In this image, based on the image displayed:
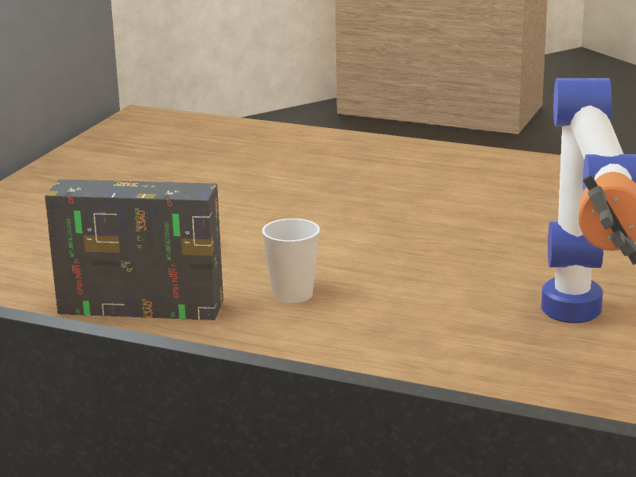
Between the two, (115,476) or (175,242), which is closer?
(115,476)

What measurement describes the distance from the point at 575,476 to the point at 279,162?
4.243 feet

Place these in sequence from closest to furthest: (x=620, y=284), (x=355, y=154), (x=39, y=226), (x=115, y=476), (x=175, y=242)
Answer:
(x=115, y=476), (x=175, y=242), (x=620, y=284), (x=39, y=226), (x=355, y=154)

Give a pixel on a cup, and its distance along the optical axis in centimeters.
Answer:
[292,257], 180.5 centimeters

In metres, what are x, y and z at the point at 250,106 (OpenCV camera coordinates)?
(-0.258, -0.508, 5.223)

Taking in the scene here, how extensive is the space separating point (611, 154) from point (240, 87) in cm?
361.5

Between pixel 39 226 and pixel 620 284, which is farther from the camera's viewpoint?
pixel 39 226

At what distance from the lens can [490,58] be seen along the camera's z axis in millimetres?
4899

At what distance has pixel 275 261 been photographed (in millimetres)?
1816

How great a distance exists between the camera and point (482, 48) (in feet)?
16.06

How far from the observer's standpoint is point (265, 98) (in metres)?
5.25

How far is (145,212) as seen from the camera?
1747 millimetres

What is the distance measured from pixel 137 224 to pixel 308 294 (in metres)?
0.26

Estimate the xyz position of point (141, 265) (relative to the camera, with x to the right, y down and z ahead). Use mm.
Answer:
(-231, 35, 1778)

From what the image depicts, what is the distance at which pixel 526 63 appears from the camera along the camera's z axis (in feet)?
16.19

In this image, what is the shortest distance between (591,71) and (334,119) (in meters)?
1.22

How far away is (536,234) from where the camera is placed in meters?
2.03

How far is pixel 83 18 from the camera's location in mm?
2512
